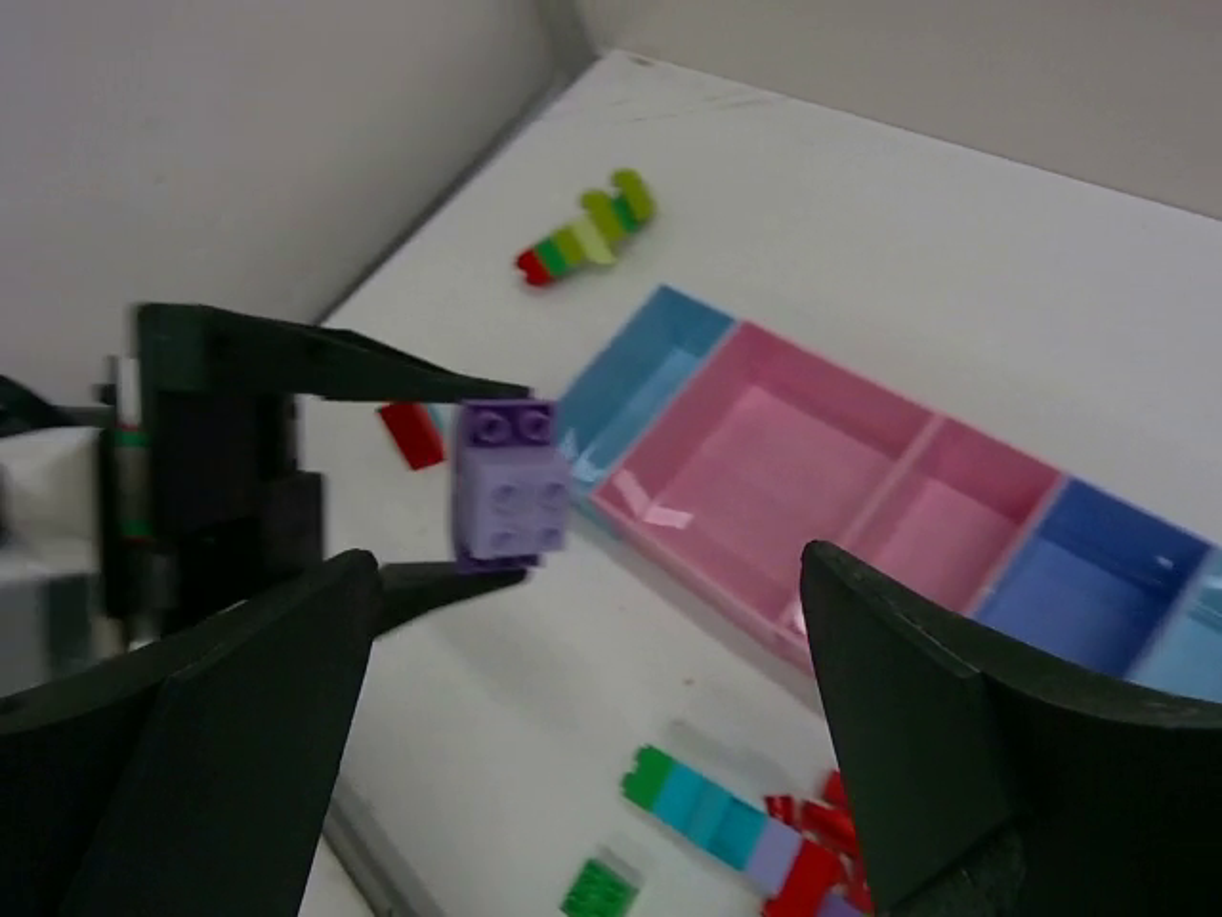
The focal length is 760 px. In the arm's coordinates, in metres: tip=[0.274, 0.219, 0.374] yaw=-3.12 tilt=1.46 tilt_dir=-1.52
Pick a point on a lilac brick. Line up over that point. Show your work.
Lilac brick: at (774, 854)
Where the gripper would land: (776, 816)
Offset right in the picture ~ 0.000 m
Offset up in the picture ~ -0.024 m
Picture right, in the arm's axes = (cos(yaw), sin(yaw)) = (cos(-3.12), sin(-3.12)) = (-1.000, -0.022)
Picture up, in the arm's axes = (-sin(yaw), cos(yaw)) = (0.022, -1.000)
Move = offset right * picture right + offset up * picture up = 0.000 * (-1.000, -0.022) + (-0.024) * (0.022, -1.000) = (-0.001, 0.024) m
Target = tip + move = (0.274, 0.219) + (-0.001, 0.024) = (0.273, 0.243) m
Distance to move = sqrt((-0.001)**2 + 0.024**2) = 0.024 m
Lined up already (within 0.02 m)? 0.024 >= 0.02, so no
